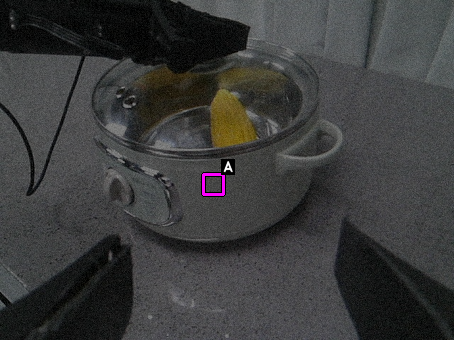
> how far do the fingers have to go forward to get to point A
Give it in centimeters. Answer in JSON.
{"value_cm": 18.0}
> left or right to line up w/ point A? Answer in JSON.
{"value": "left"}
